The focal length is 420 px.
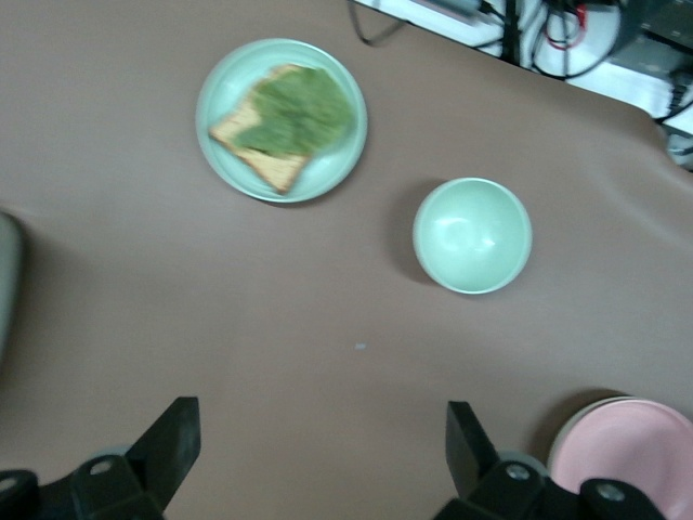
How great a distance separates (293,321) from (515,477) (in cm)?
44.4

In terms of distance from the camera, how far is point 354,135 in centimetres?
52.4

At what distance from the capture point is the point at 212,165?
0.527 meters

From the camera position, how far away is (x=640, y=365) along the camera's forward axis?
1.802 feet

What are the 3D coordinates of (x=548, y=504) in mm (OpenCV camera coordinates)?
(47, 57, 99)

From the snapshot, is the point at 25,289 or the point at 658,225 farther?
the point at 658,225

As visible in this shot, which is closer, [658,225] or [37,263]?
[37,263]

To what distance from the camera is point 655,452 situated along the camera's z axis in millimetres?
531

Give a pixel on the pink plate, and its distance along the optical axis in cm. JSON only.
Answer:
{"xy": [628, 449], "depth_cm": 53.3}

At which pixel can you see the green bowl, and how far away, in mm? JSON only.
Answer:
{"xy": [473, 234], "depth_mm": 527}

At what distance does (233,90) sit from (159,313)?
0.294 meters

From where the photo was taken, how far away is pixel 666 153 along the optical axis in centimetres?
55.5

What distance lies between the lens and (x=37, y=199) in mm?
519

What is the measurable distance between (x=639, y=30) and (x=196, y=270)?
2.027ft

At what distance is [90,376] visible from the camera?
1.706 ft

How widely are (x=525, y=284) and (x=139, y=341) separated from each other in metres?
0.498

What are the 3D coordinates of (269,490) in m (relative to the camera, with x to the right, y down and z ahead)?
(-0.102, 0.285, 0.527)

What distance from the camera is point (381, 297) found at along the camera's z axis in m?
0.536

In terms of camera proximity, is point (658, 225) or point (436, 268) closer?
point (436, 268)
